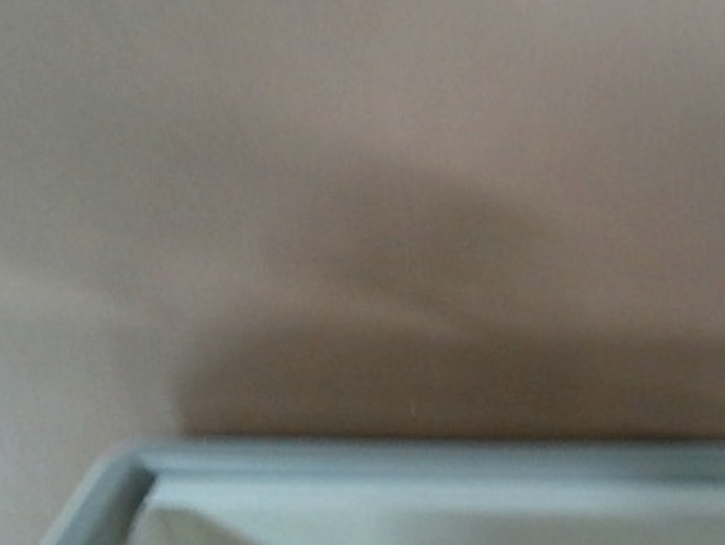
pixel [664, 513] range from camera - 10.5 in.
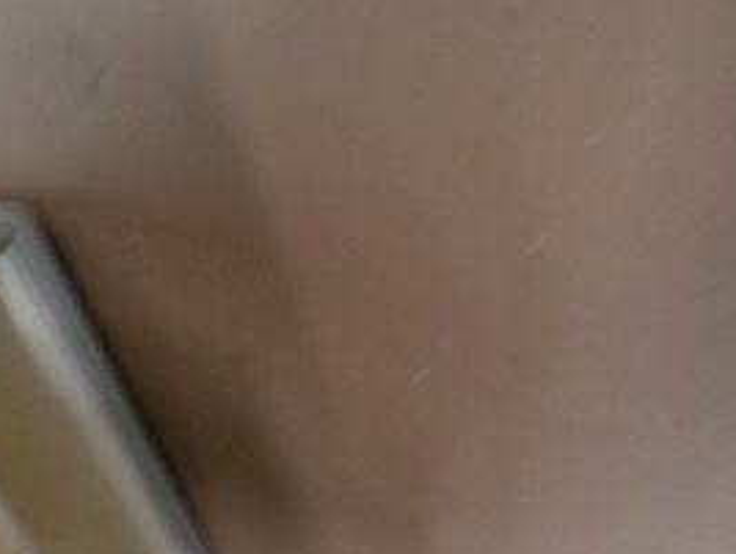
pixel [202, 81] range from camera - 14.5 in.
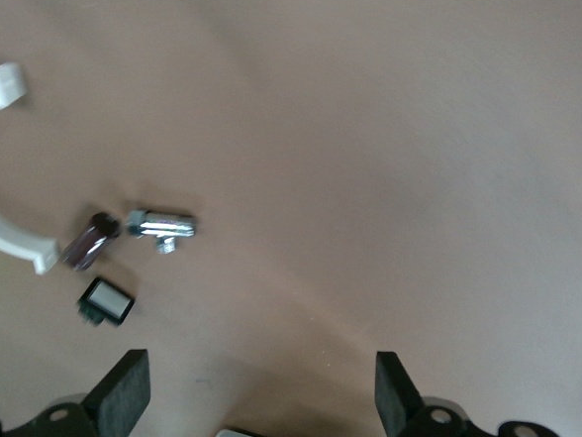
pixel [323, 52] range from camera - 10.5 in.
